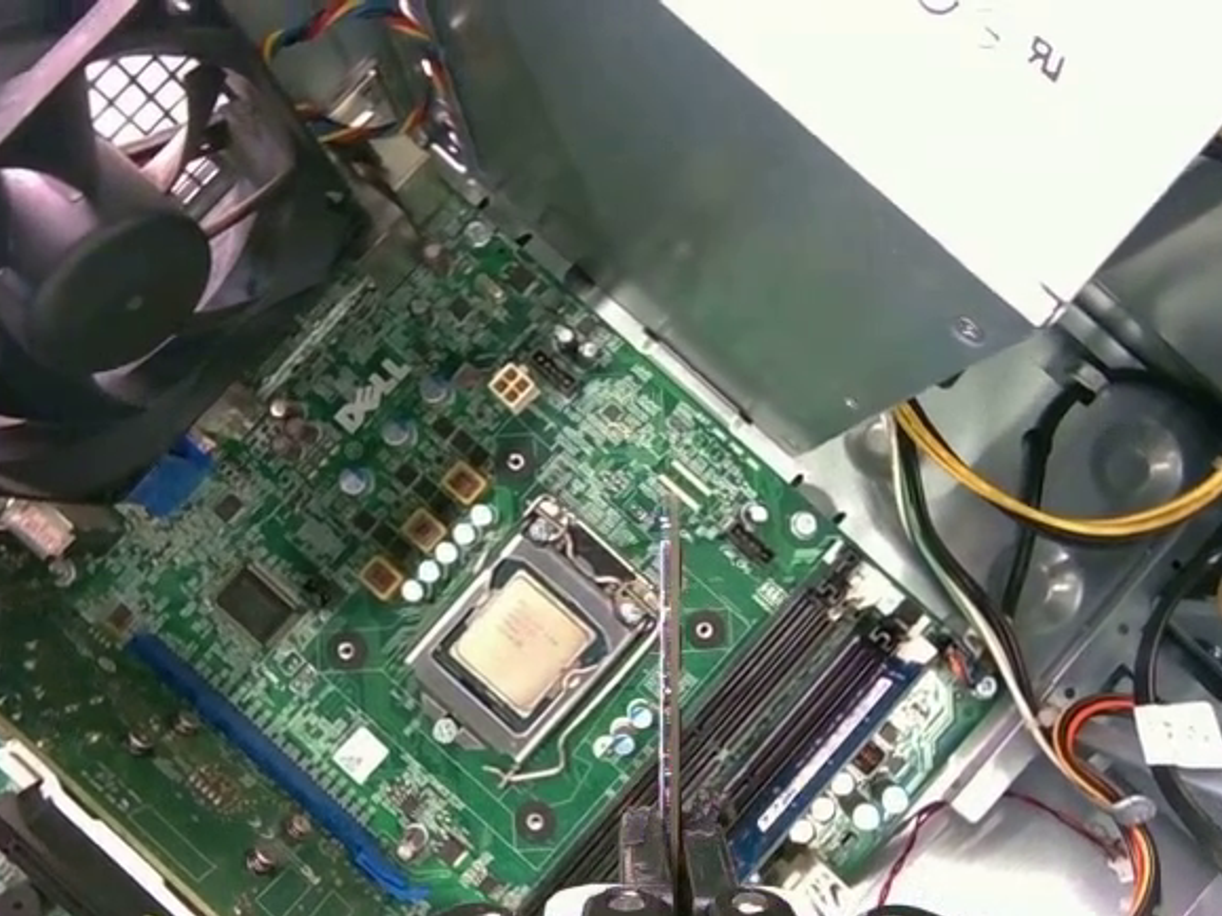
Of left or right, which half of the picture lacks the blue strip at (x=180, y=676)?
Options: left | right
right
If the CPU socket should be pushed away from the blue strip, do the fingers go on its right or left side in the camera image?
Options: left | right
left
